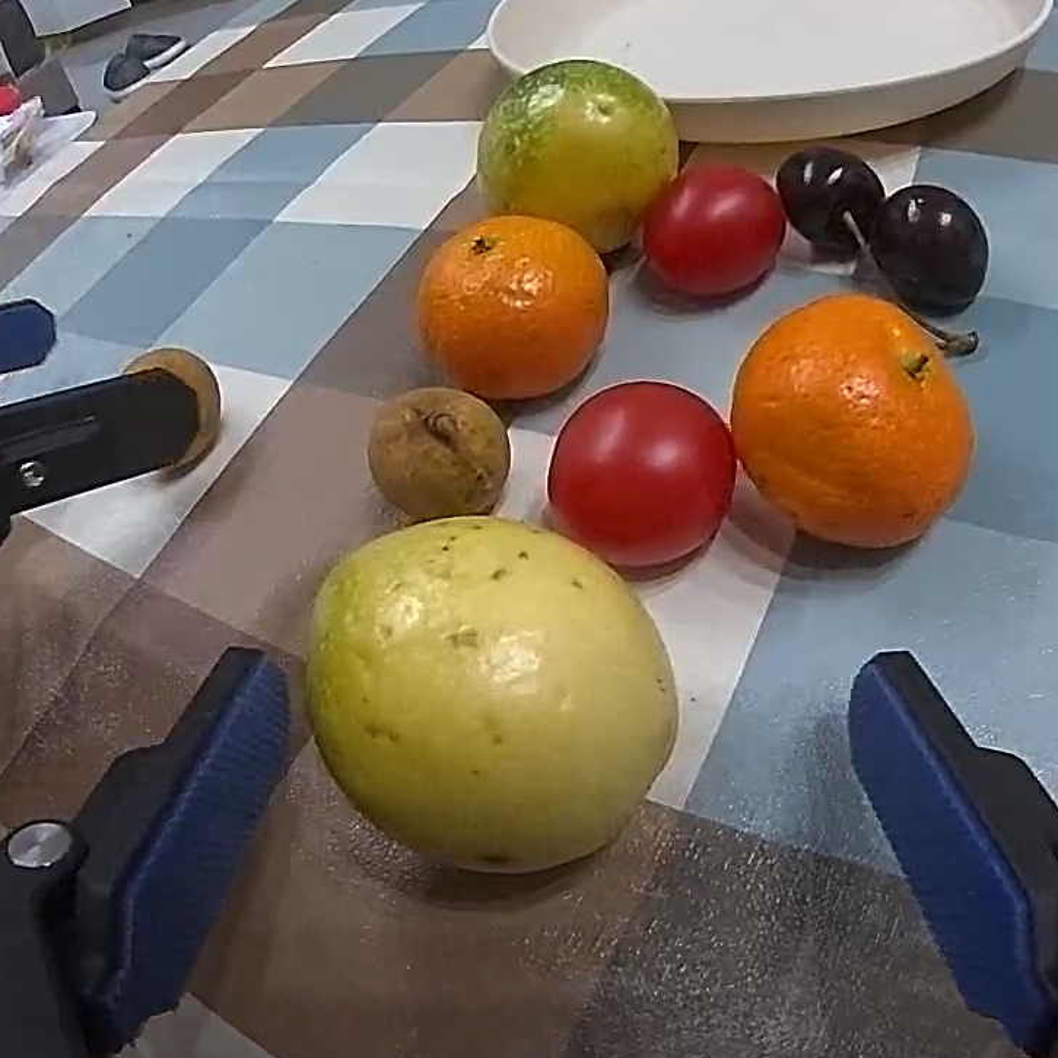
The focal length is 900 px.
What horizontal direction, left or right, takes the cream plate at pixel column 771, row 24 to the large yellow-green round fruit at pixel column 488, row 682 in this picture? Answer: Left.
Up or down in the image: which way must the cream plate at pixel column 771, row 24 move to reach the orange at pixel column 852, row 419? Answer: Down.
The orange at pixel column 852, row 419 is fixed in place; which horizontal direction should the red fruit at pixel column 641, row 472 be shifted to reach it? Answer: Right.
Is the orange at pixel column 852, row 419 too wide to fit between gripper fingers that open to 3.1 inches? True or false? Answer: False.
